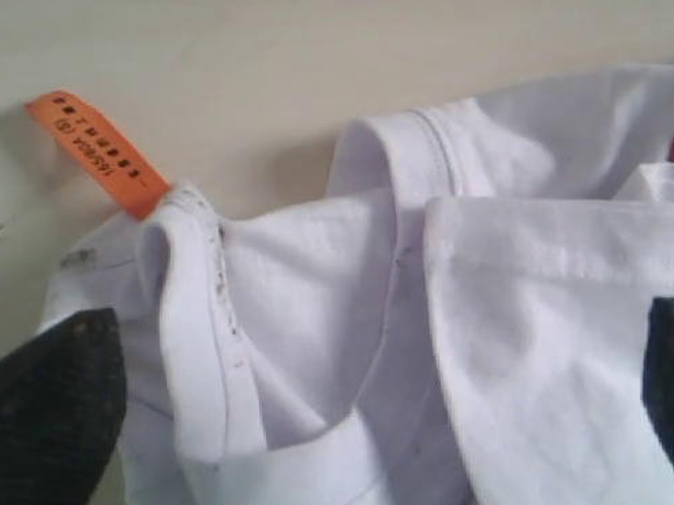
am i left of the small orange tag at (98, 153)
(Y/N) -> N
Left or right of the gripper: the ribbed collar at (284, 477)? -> Left
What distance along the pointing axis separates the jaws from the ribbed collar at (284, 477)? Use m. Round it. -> 0.02 m
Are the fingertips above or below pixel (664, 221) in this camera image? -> Below
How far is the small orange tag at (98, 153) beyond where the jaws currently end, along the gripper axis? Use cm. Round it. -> 8 cm
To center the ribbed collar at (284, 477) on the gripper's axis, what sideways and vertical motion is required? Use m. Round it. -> Left: 0.02 m, down: 0.05 m
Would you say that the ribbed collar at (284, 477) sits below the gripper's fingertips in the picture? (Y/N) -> Y
